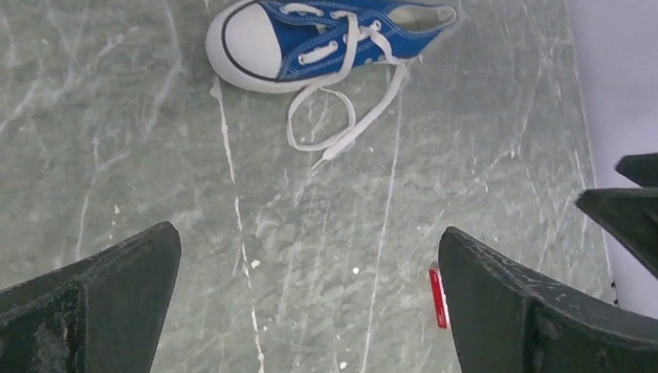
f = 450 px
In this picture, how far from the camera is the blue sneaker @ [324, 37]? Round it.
41cm.

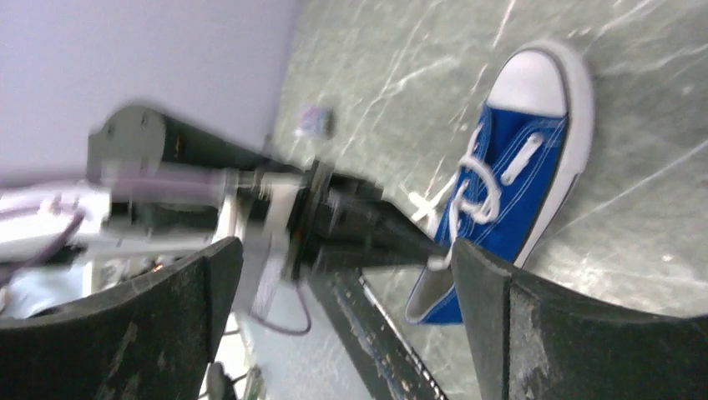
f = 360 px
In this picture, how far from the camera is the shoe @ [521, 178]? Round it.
28cm.

